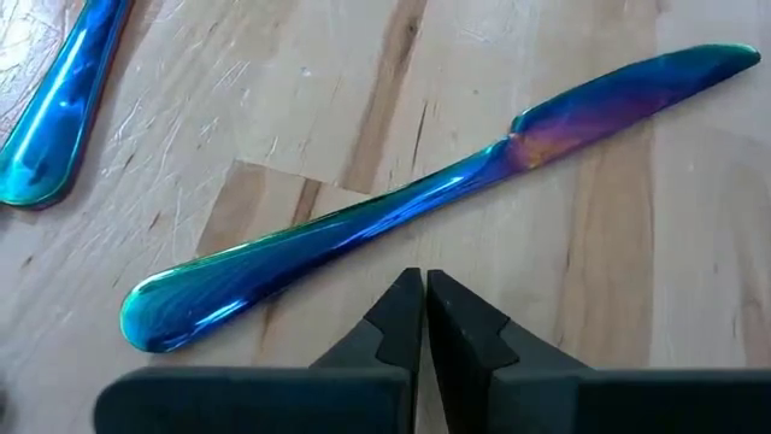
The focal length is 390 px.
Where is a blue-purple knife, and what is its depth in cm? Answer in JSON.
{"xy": [410, 206], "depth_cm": 11.6}
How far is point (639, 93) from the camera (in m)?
0.128
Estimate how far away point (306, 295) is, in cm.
11.2
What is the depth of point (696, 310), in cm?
11.6
